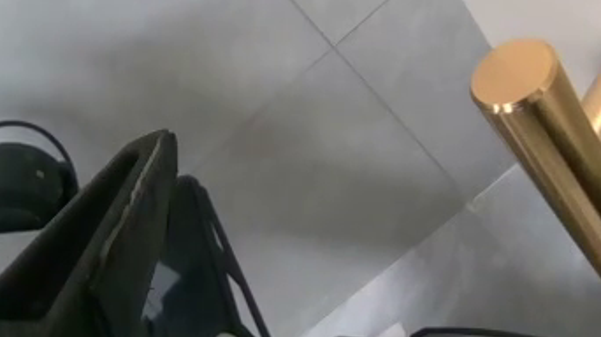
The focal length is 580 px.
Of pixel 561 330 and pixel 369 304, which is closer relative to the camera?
pixel 561 330

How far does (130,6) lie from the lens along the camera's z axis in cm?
58.6

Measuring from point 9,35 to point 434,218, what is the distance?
62.6 cm

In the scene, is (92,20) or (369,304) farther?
(369,304)

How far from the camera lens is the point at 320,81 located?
689 millimetres

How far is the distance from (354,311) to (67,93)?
0.58 metres

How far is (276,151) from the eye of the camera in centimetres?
75.0

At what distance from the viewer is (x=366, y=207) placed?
2.820 feet

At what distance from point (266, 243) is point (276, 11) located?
1.220 feet

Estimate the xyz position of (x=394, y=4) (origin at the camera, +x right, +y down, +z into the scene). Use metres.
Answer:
(0.107, -0.186, 0.641)

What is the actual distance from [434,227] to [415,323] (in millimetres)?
156

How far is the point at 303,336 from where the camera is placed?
1.05 meters

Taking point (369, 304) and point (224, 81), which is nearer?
point (224, 81)

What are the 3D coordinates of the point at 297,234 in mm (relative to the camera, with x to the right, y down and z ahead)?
(-1, 98, 867)

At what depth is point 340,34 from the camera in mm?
652

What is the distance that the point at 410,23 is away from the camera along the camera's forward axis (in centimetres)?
66.2

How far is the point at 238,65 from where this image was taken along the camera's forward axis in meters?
0.65

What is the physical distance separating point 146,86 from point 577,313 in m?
0.59

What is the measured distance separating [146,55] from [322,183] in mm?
299

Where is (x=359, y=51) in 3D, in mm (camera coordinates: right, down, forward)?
(71, -138, 673)

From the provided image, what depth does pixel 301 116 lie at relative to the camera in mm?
720
